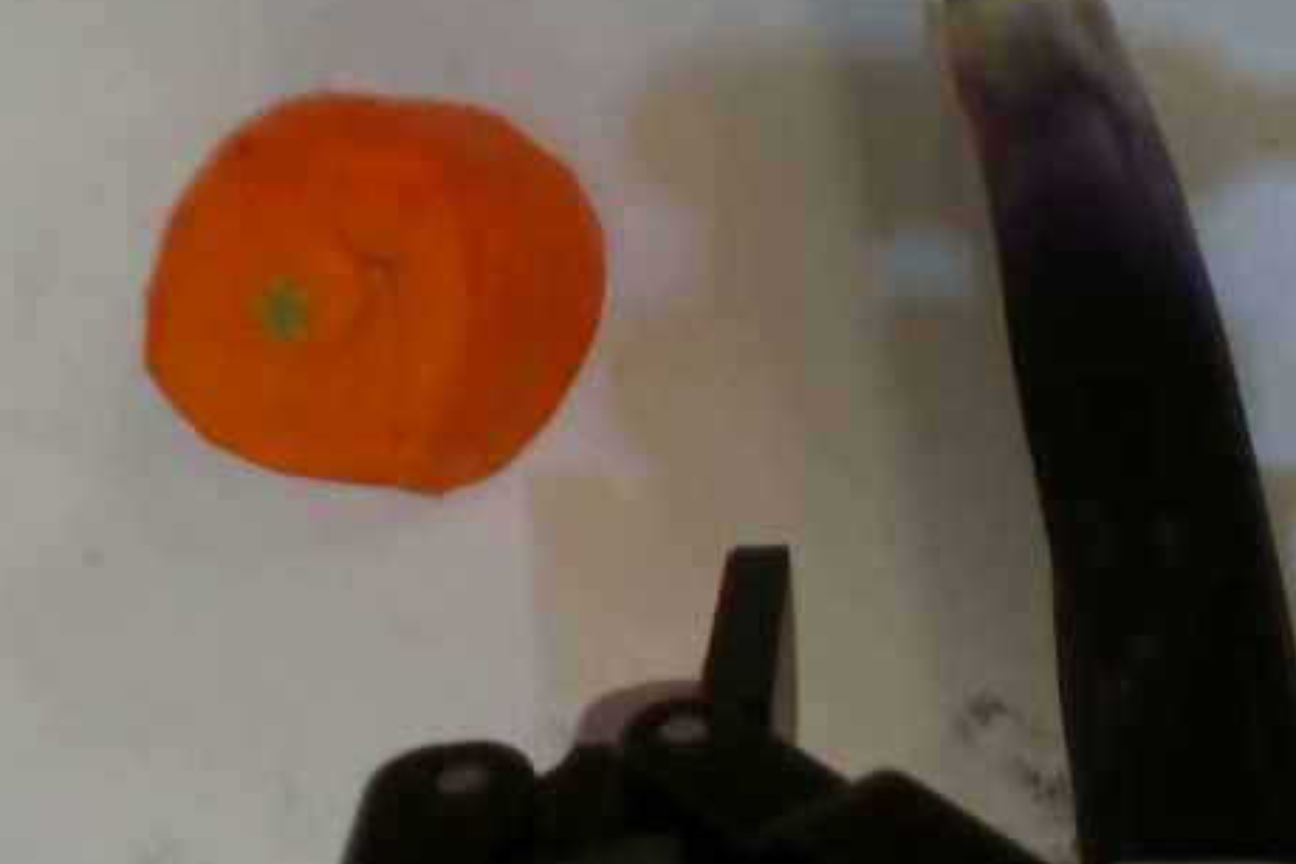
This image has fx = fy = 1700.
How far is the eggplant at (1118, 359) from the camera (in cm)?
24.9
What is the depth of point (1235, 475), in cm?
24.3
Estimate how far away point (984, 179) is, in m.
0.261
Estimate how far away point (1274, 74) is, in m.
0.269
